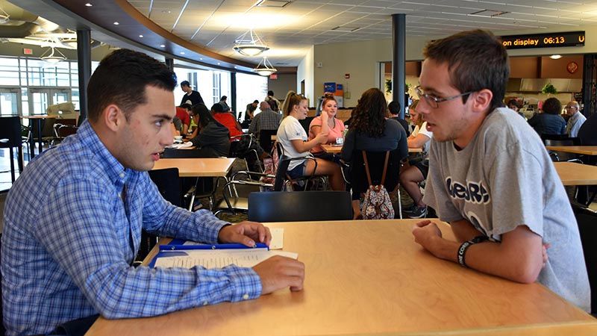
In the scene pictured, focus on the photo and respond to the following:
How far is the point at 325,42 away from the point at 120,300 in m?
14.2

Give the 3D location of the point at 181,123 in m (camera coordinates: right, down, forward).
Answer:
(-2.13, -0.81, 9.61)

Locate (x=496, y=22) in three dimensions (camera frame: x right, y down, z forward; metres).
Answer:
(4.30, -3.16, 11.45)

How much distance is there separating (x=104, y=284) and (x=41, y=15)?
10.0 metres

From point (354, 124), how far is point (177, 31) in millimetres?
9600

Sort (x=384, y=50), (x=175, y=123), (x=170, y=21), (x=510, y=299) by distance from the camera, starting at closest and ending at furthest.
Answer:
(x=510, y=299), (x=175, y=123), (x=170, y=21), (x=384, y=50)

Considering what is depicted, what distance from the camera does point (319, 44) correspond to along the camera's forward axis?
15.0 metres

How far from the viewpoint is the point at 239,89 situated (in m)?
27.9

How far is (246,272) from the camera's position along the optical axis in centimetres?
125

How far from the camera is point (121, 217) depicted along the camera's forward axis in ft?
4.66

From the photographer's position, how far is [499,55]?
1.43 m

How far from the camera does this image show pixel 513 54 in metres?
12.6

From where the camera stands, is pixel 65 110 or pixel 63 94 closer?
pixel 65 110

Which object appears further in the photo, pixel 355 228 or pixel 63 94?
pixel 63 94

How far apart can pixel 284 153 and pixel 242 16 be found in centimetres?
581

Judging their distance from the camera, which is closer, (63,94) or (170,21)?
(170,21)

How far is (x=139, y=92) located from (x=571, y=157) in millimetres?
6115

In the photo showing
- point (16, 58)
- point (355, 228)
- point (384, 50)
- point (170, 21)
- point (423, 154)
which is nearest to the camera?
point (355, 228)

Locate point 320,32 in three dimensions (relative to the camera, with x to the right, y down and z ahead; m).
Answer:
(0.53, -3.29, 12.82)

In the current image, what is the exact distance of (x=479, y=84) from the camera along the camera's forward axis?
142cm

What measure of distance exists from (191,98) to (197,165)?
8.36 m

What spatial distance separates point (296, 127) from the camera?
221 inches

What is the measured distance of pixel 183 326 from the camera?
3.59ft
